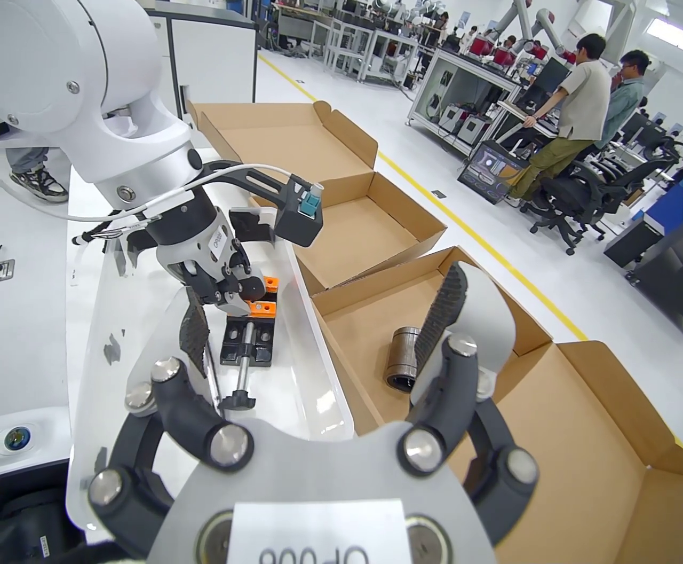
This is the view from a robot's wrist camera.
1. delta depth the surface at (392, 78) vs the metal cylinder at pixel (402, 358) (centimeters)? A rough figure will do.
413
2. How far is the surface at (75, 436) from the metal cylinder at pixel (402, 358) (centimeters)? A rough figure will do.
30
3. Can you see whether the surface at (494, 186) or the surface at (228, 331) is farther from the camera?
surface at (494, 186)
